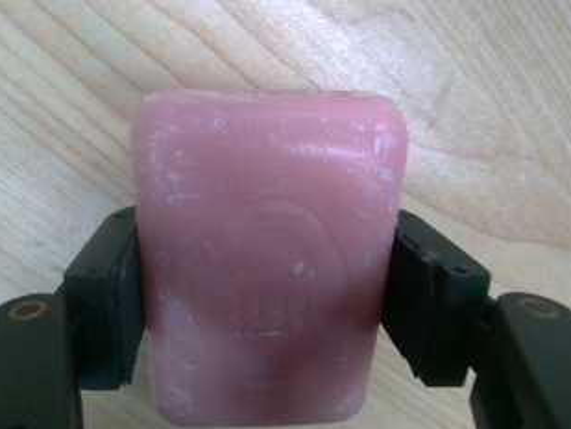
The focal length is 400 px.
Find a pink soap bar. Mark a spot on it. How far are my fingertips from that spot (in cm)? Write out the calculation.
Where the fingertips would meet: at (267, 245), depth ≈ 11.2 cm
Pink soap bar: at (270, 169), depth ≈ 6.5 cm
Forward = object depth - fingertip depth = 6.5 - 11.2 = -4.7 cm
Right of the fingertips ≈ -0.3 cm
Down from the fingertips ≈ -1.5 cm
Total distance = sqrt(forward^2 + right^2 + down^2) = sqrt((-4.7)^2 + (-0.3)^2 + (-1.5)^2) = 4.9 cm
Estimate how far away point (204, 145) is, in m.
0.06
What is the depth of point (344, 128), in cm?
6.3
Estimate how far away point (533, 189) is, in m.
0.11
